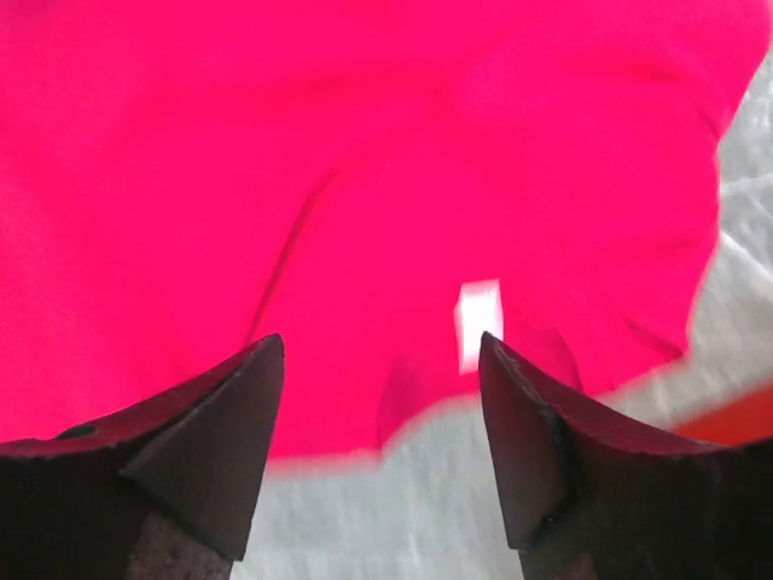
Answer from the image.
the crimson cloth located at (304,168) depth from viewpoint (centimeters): 26
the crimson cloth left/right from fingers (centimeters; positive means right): -4
